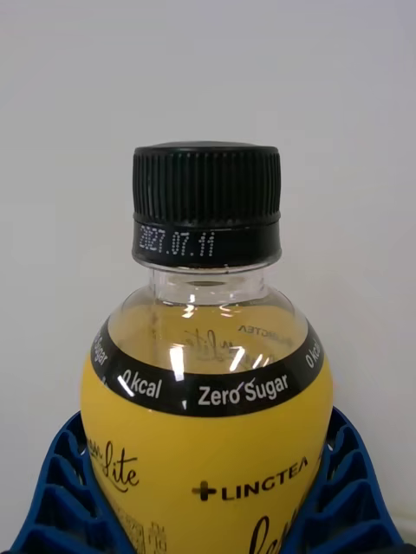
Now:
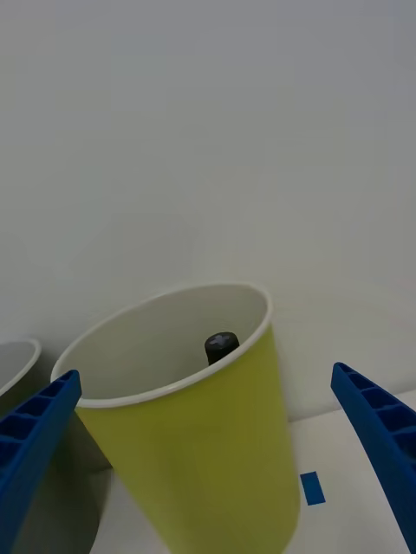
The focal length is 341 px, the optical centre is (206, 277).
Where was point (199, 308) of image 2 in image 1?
out of view
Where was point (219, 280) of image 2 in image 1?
out of view
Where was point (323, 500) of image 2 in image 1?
out of view
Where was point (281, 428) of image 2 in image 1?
out of view
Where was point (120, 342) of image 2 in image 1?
out of view
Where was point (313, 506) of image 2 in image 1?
out of view
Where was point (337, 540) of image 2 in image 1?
out of view
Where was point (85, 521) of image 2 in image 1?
out of view
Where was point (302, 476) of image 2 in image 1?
out of view
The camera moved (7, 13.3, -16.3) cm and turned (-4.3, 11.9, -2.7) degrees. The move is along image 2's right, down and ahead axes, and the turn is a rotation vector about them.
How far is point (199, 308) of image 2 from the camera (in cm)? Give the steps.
Same point in image 1: out of view, so can't triangulate
Estimated depth ~ 40.5 cm
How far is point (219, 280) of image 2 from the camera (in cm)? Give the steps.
Same point in image 1: out of view, so can't triangulate
Estimated depth ~ 40.8 cm
